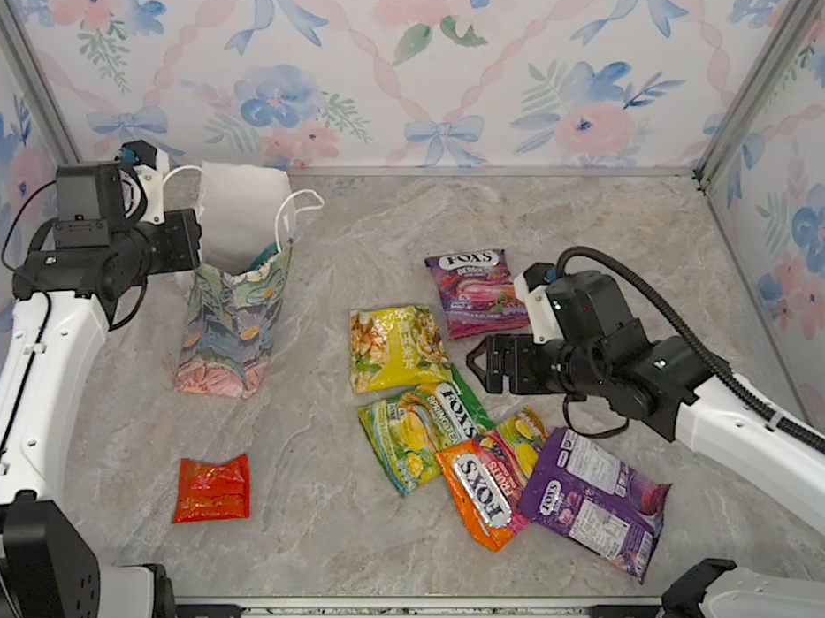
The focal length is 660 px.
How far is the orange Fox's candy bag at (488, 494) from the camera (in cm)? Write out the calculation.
Endpoints: (454, 507), (522, 480)
Real span ≈ 9.3 cm
Span in the image = √((522 - 454)² + (507 - 480)²) = 73 px
Distance from the camera = focal length × real span / span in the image = 660 × 9.3 / 73 = 84.1 cm
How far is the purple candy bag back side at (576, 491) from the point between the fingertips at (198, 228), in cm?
57.7
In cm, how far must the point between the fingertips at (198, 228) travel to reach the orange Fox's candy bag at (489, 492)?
49.7
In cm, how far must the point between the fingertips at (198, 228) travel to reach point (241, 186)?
10.2
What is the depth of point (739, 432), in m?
0.52
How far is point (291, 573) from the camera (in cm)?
80.4
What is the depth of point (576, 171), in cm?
126.6
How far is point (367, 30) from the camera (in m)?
1.05
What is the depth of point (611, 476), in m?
0.84
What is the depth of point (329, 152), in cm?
123.7
